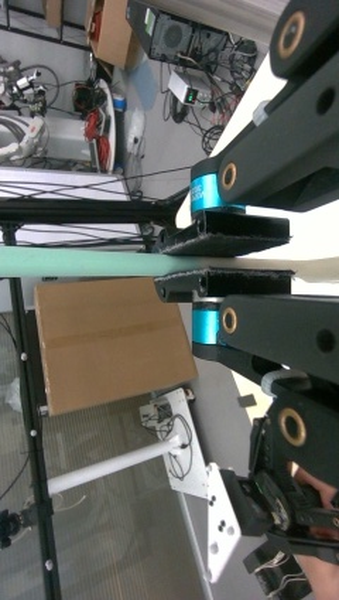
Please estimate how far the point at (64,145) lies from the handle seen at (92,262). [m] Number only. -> 3.25
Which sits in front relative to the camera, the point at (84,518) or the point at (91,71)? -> point at (84,518)
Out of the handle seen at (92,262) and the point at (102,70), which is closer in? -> handle seen at (92,262)
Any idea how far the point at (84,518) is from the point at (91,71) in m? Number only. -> 3.69
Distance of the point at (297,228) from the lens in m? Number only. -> 0.42
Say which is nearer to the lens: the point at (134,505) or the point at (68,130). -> point at (134,505)
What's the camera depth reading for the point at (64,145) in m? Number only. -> 2.85
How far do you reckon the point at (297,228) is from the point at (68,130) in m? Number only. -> 3.04
